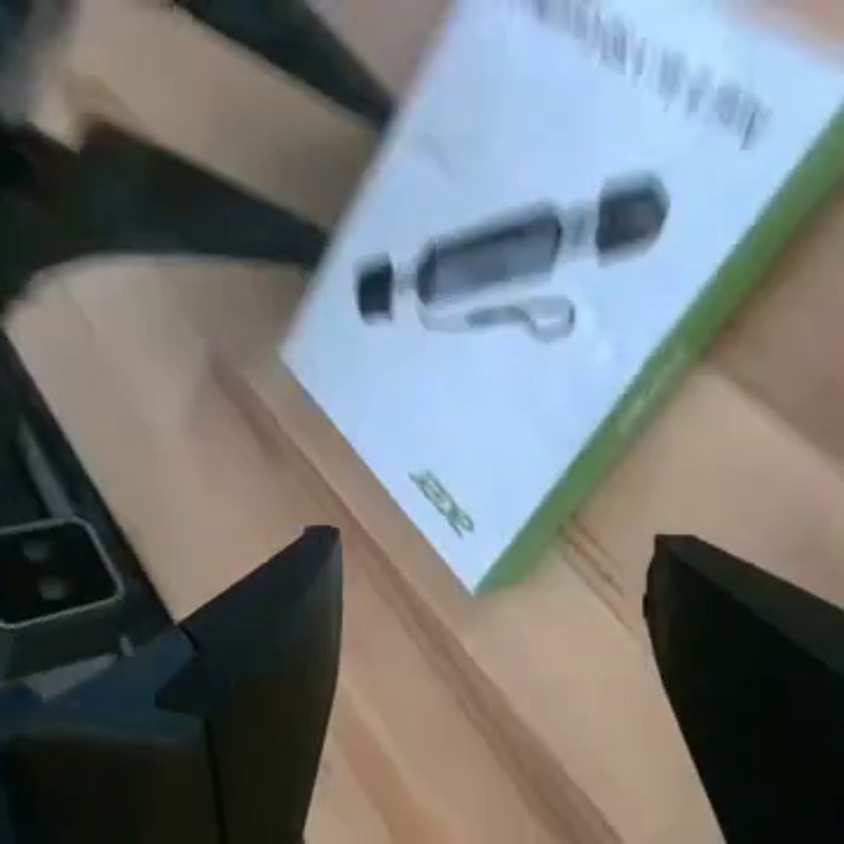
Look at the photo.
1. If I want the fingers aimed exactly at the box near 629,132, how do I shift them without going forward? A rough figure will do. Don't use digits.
Twenty-six millimetres right / fifty-seven millimetres up
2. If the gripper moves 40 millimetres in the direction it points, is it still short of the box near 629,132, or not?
Yes
